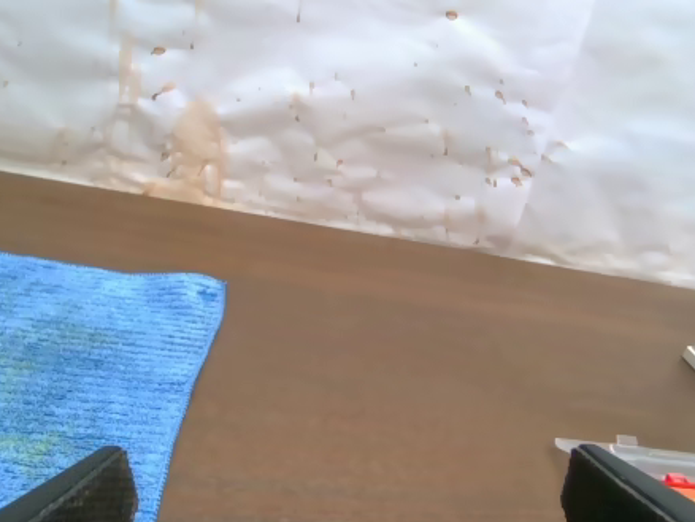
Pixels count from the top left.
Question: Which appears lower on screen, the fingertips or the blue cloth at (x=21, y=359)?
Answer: the fingertips

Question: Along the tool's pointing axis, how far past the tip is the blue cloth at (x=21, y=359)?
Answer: 191 millimeters

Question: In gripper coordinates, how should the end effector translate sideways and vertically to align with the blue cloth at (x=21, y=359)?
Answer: 217 millimeters left, 115 millimeters down

